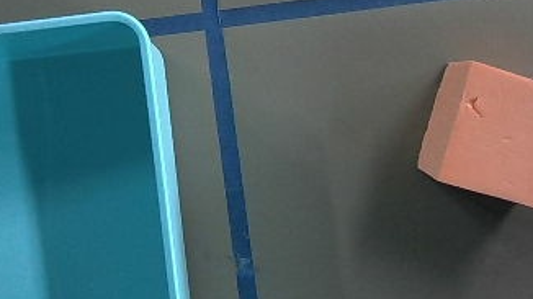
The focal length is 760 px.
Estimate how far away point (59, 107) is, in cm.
40.6
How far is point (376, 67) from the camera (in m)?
0.421
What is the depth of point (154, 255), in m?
0.409
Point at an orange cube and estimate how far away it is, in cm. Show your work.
Position in the image: (504, 129)
Opposite edges: (487, 193), (520, 75)
Apparent size = sqrt((520 - 487)^2 + (193 - 75)^2) = 123 px
Physical size ≈ 5.9 cm
Distance = focal length * physical size / apparent size = 760 * 5.9 / 123 = 36.5 cm
